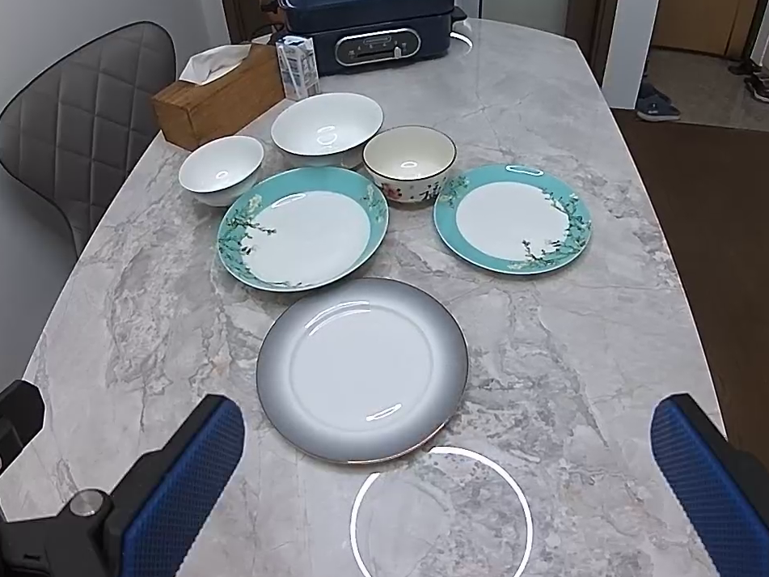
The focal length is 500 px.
Accounting for perspective, the smaller of the floral cream bowl @ (407, 163) and the grey-rimmed plate @ (362, 368) is the floral cream bowl.
For it to be horizontally centred in the picture, the small white bowl @ (221, 168) would have to travel to the right.
In image terms, the vertical direction the small teal plate @ (512, 217) must move to reach the grey-rimmed plate @ (362, 368) is down.
The horizontal direction the small white bowl @ (221, 168) must move in the image to reach the floral cream bowl @ (407, 163) is right.
The displacement taking the small white bowl @ (221, 168) to the small teal plate @ (512, 217), expressed in the camera's left/right, up/down and forward/back, is 39.1 cm to the right, 7.2 cm down and 1.7 cm back.
From the small teal plate @ (512, 217), the spot where the large white bowl @ (327, 127) is lies, in the camera's frame, 26.1 cm to the left, 14.6 cm up and 10.9 cm forward.
